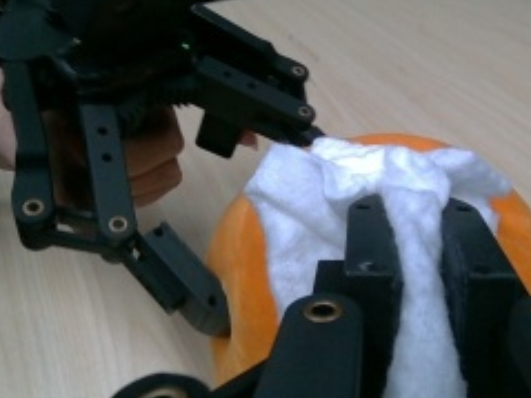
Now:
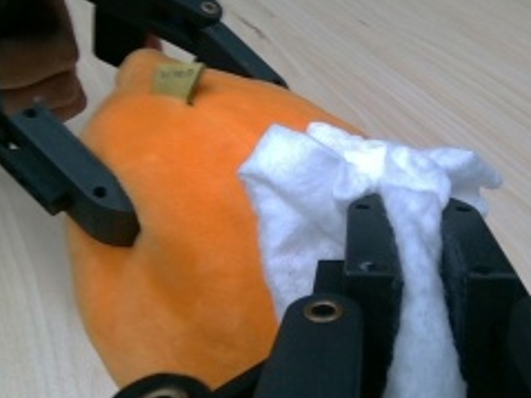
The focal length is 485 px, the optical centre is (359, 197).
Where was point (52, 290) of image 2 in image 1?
[118, 309]
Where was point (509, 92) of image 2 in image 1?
out of view
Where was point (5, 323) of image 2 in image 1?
[77, 337]
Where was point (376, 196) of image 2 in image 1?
moved
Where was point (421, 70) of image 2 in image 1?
[457, 119]
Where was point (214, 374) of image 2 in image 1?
out of view
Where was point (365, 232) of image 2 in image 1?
on the gripper
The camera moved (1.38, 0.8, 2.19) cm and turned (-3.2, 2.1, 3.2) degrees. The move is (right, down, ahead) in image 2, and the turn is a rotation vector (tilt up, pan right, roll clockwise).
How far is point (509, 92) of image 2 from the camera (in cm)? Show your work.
In image 1: out of view, so can't triangulate
Estimated depth ~ 34.4 cm
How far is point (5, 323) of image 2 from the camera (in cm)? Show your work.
In image 1: (77, 337)
Lens distortion: small
Without the rotation = (77, 337) rotated by (3.2, -2.1, -3.2) degrees = (65, 327)
Disparity in x = 65 - 5 = 60 px
Pixels from centre = 65 - 359 = -294 px
Depth = (focal length * move right - pixels from centre * move ahead) / disparity = (485 * 1.38 - (-294) * 2.19) / 60 = (669.3 - (-643.86)) / 60 = 1313.16 / 60 = 21.9 cm
